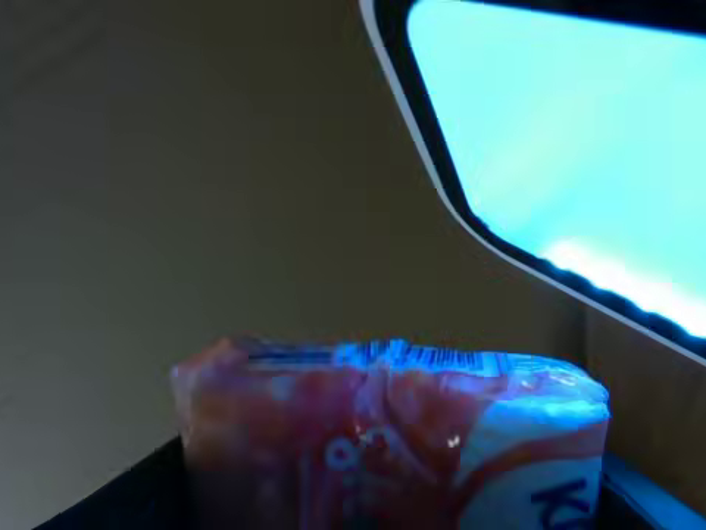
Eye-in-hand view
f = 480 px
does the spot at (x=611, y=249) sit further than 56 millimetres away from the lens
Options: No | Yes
Yes
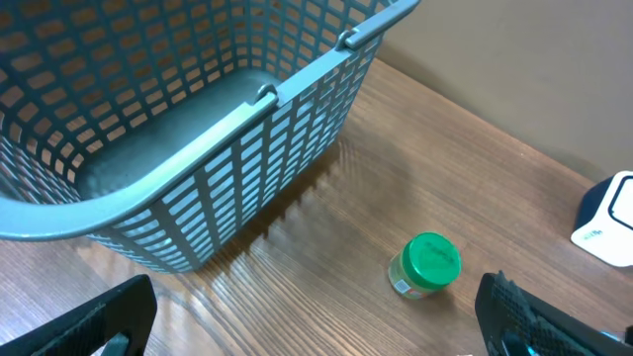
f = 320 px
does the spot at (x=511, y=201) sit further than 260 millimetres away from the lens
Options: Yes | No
Yes
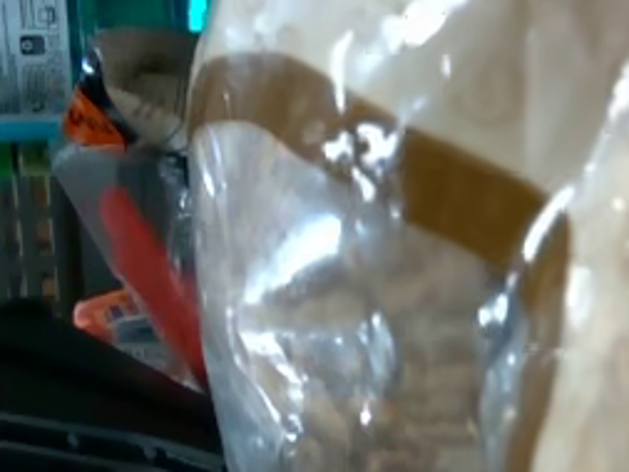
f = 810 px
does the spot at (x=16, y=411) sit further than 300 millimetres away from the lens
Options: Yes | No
No
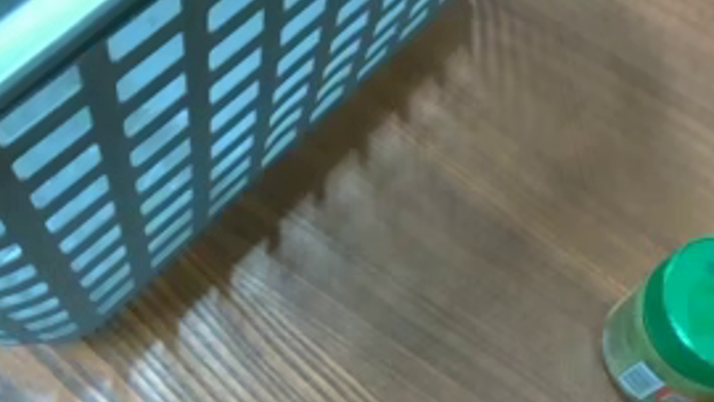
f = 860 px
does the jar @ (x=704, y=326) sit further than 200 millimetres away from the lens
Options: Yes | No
Yes
